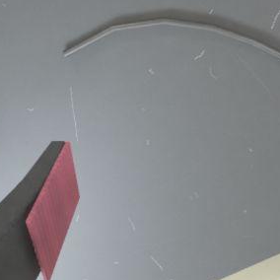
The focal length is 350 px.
1. Which is more close to camera, the spot at pixel column 242, row 102 or the spot at pixel column 139, row 156?
the spot at pixel column 242, row 102
2. Can you tell how far the spot at pixel column 146, row 163 is from the camera? Round it.
about 35 centimetres
3. What depth would a depth sensor at the camera report for the spot at pixel column 184, row 104? Round it.
about 30 centimetres
4. Depth estimate for the spot at pixel column 166, row 256, please. Round it.
about 43 centimetres
